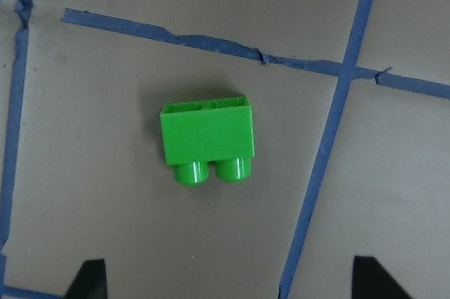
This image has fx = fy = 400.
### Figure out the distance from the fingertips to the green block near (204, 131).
Around 0.127 m.

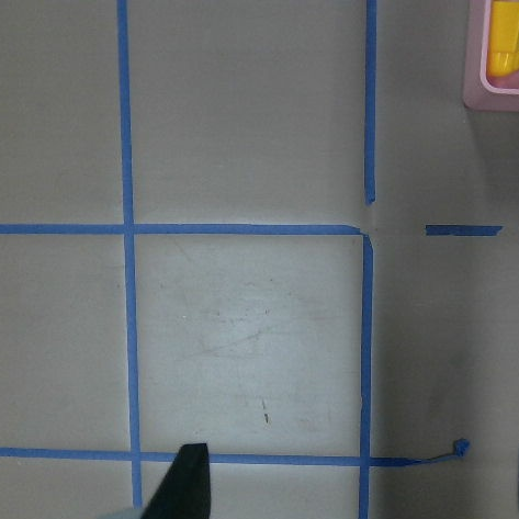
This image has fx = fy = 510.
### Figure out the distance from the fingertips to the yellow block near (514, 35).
Around 0.382 m.

